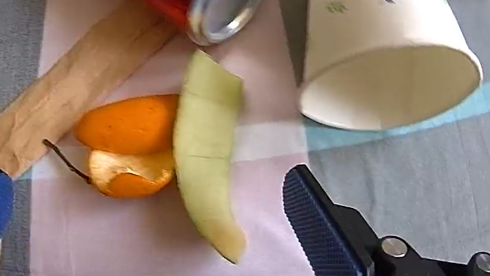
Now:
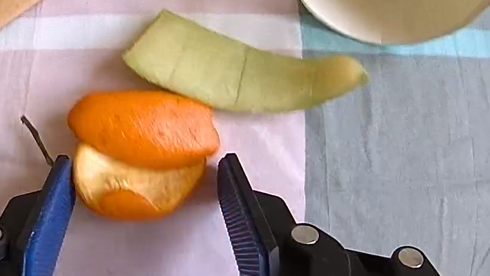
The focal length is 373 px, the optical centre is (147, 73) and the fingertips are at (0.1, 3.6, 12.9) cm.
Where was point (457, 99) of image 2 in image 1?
[457, 163]
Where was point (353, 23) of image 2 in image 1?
[353, 118]
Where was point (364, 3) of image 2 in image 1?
[362, 100]
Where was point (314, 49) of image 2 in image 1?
[319, 148]
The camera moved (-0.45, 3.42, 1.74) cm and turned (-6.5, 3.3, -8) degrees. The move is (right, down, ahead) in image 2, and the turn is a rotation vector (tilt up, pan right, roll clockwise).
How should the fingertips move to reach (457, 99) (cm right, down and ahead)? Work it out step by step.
In image 1: (457, 163)
Lens distortion: too large to triangulate
Estimated depth ≈ 11.9 cm
Right of the camera ≈ 13.4 cm
Down from the camera ≈ 1.1 cm
From the fingertips = (right, down, depth) - fingertips = (13.4, 1.1, 11.9) - (0.1, 3.6, 12.9) = (13.3, -2.5, -1.0) cm
If I closed now, would that point be between the fingertips? no
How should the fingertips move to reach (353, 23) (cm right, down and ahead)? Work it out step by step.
In image 1: (353, 118)
Lens distortion: too large to triangulate
Estimated depth ≈ 13.1 cm
Right of the camera ≈ 8.2 cm
Down from the camera ≈ -2.0 cm
From the fingertips = (right, down, depth) - fingertips = (8.2, -2.0, 13.1) - (0.1, 3.6, 12.9) = (8.1, -5.6, 0.2) cm
If I closed now, would that point be between the fingertips? no
